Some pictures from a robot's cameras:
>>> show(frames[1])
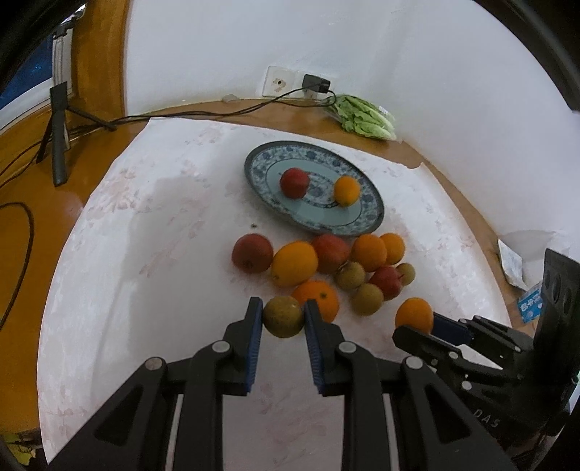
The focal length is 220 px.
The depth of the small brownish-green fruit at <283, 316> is 0.107 meters.
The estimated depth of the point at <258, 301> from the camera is 0.114 meters.
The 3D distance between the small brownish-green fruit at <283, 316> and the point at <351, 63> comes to 0.779 meters.
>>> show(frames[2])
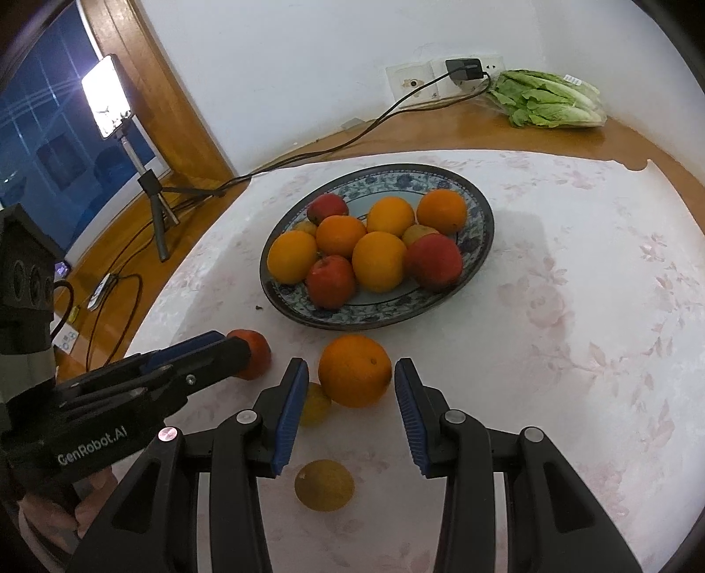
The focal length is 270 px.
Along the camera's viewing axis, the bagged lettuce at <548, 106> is 0.239 meters out.
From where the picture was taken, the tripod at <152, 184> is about 0.329 meters away.
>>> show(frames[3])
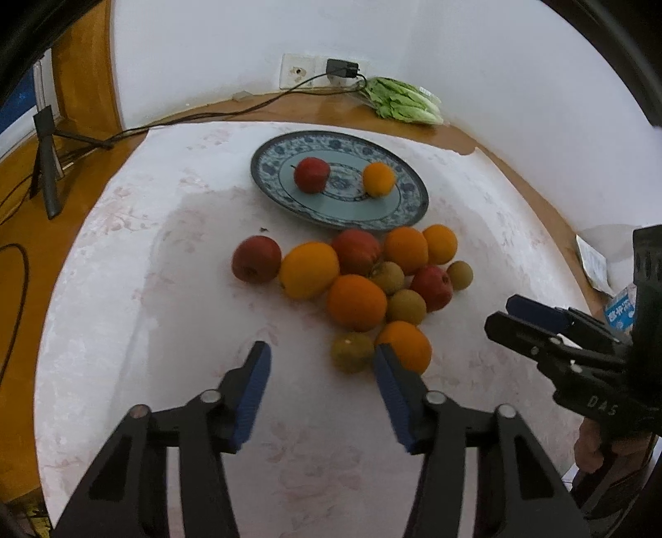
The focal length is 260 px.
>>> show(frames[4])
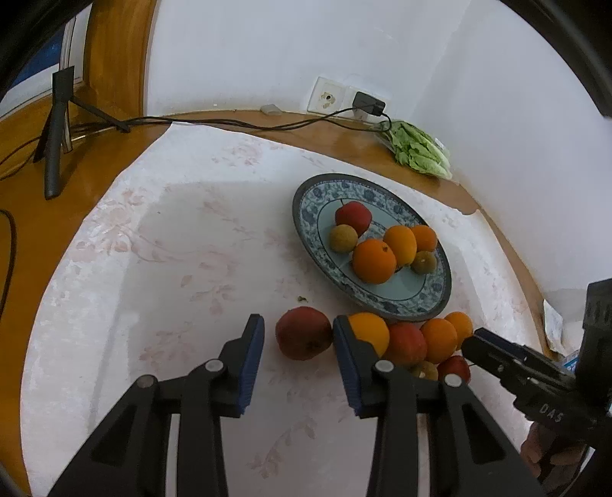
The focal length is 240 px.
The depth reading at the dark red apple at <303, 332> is 0.114 meters.
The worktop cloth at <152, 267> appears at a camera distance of 0.135 meters.
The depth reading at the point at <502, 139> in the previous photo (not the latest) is 0.458 meters.
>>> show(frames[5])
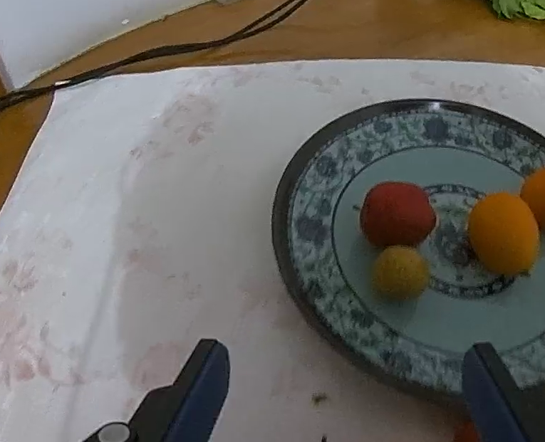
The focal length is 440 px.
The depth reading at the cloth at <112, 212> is 0.226 meters.
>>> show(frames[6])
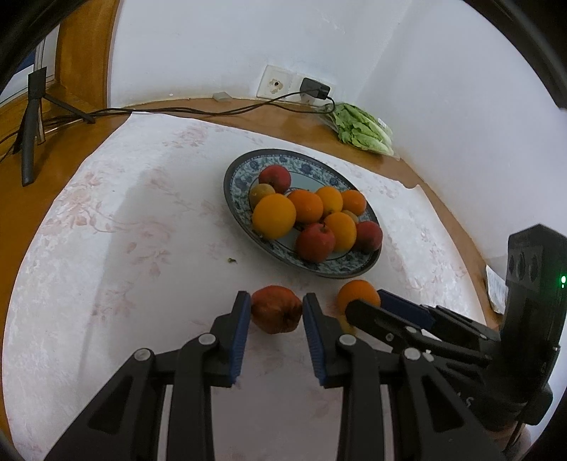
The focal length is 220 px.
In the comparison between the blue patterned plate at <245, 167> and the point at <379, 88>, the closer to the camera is the blue patterned plate at <245, 167>.
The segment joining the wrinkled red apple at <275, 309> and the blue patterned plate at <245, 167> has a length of 0.156 meters.
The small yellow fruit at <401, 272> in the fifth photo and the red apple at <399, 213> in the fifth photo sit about 0.026 meters from each other.
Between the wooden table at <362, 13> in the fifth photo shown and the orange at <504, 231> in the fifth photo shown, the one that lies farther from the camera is the wooden table.
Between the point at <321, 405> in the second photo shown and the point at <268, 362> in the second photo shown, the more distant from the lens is the point at <268, 362> in the second photo shown.
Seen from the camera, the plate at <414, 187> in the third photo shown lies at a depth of 0.242 meters.
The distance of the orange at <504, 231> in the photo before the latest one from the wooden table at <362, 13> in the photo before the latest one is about 0.281 meters.
